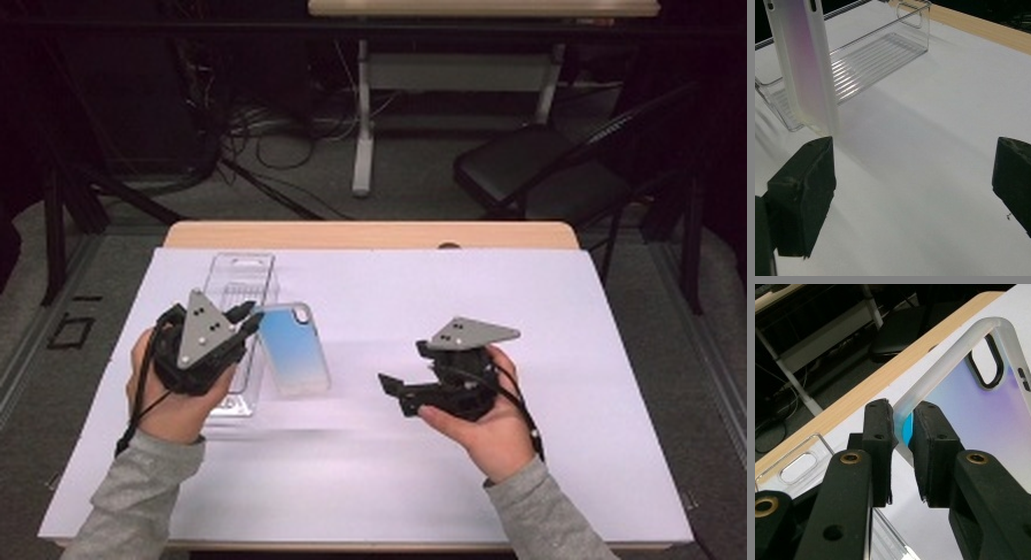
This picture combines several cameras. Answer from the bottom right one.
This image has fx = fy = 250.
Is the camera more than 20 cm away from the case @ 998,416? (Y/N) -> N
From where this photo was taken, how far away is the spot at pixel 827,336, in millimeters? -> 1613
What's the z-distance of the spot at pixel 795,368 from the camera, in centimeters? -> 159.0
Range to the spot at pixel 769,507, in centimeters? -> 6.1
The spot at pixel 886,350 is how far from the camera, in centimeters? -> 102.2
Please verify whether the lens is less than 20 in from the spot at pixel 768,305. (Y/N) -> N
